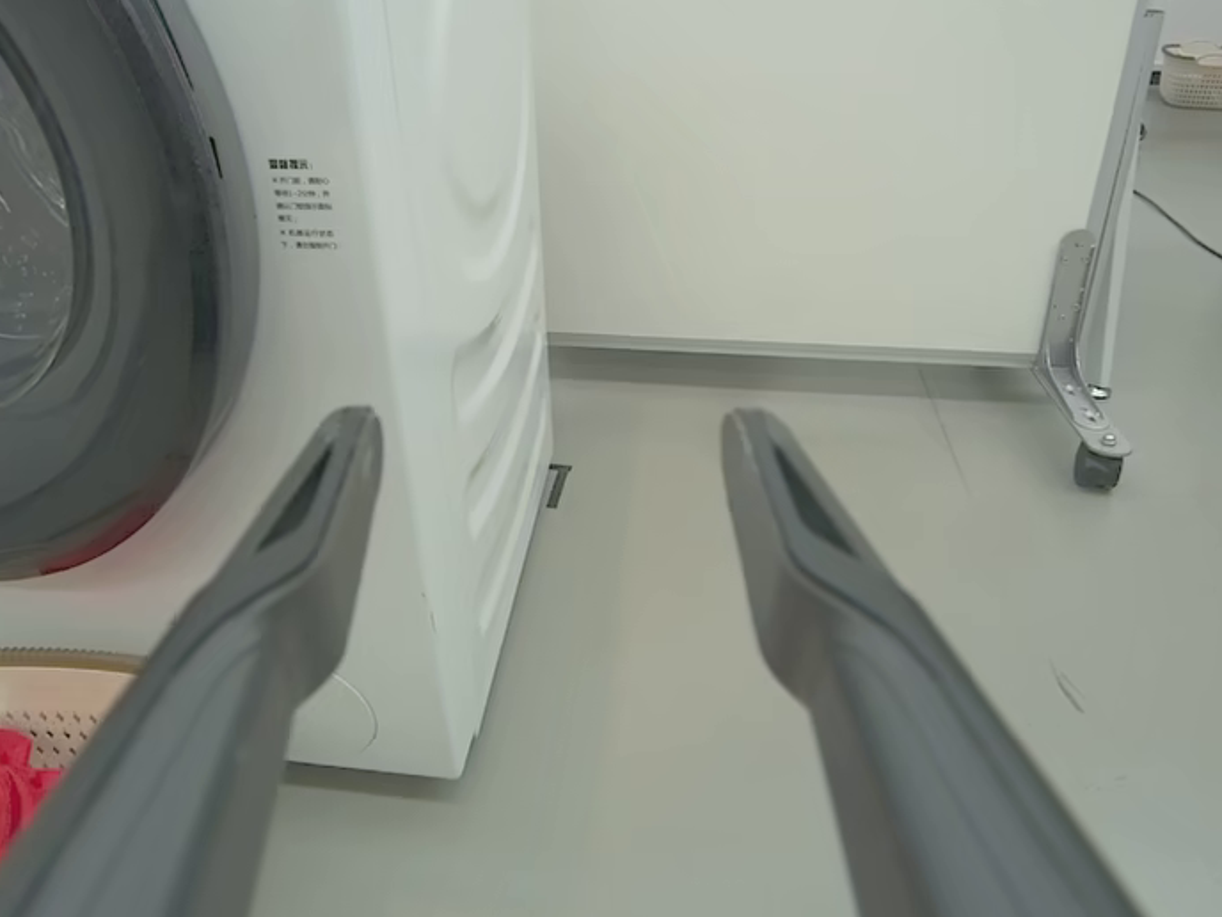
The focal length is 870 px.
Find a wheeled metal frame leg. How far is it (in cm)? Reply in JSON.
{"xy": [1105, 446], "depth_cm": 82.5}
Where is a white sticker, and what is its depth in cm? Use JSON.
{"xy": [308, 219], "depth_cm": 40.5}
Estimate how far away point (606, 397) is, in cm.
108.6
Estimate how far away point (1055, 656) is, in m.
0.67
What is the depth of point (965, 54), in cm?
78.7
